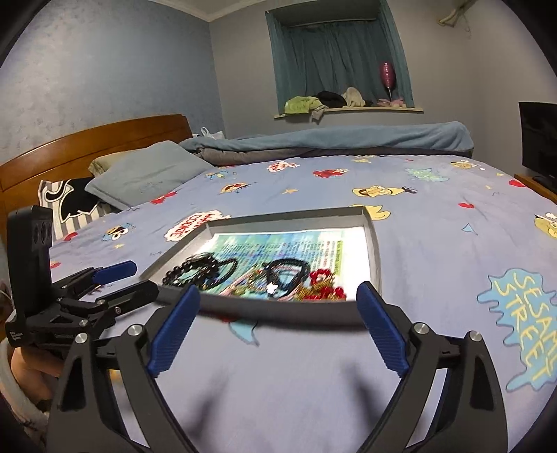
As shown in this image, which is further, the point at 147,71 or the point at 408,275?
the point at 147,71

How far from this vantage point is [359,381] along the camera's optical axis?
0.374ft

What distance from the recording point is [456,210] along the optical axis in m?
0.294

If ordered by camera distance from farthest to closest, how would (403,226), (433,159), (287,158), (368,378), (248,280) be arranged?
(287,158) > (433,159) > (403,226) > (248,280) > (368,378)

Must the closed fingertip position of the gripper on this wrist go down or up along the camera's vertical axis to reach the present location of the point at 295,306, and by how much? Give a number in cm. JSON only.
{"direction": "down", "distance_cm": 2.6}

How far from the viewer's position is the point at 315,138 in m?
1.064

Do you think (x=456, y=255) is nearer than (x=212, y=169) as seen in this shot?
Yes

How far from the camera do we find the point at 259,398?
117 mm

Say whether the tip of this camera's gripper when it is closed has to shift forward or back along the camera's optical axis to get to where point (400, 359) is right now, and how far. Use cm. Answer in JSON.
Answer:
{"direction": "back", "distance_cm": 7.1}

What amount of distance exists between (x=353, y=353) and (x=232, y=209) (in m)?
0.453

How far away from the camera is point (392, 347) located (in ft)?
0.218

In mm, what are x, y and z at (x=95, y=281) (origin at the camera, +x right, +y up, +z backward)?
(-201, -58, -170)

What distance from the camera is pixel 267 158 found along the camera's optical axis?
3.799 feet

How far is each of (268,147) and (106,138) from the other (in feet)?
3.566

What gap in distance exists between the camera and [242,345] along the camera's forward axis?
168mm

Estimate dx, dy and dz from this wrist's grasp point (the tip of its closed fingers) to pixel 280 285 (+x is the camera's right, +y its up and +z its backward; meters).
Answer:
(0.005, -0.027, -0.108)

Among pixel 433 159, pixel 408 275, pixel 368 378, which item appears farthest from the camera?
pixel 433 159

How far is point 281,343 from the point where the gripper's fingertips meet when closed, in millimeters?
69

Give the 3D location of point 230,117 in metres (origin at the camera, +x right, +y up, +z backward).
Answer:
(-0.540, 1.328, -2.286)

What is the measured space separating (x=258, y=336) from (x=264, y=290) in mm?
67

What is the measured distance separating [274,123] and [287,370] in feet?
7.882

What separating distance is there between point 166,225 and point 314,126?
2.006 meters

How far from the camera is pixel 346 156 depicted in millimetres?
974

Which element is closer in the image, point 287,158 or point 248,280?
point 248,280

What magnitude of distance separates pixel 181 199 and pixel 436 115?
2.376 meters

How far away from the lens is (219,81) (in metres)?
2.082

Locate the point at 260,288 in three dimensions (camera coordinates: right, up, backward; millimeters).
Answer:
(-17, -68, -240)
